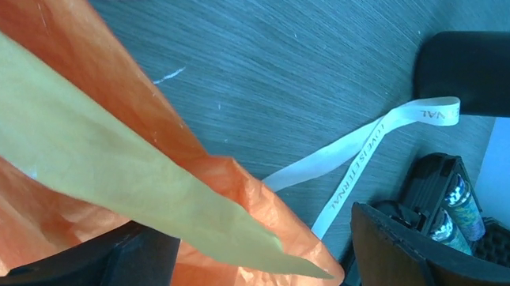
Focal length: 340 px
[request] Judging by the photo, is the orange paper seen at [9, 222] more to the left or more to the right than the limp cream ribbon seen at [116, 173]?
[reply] left
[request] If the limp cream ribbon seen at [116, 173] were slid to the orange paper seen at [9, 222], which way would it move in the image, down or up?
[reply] down
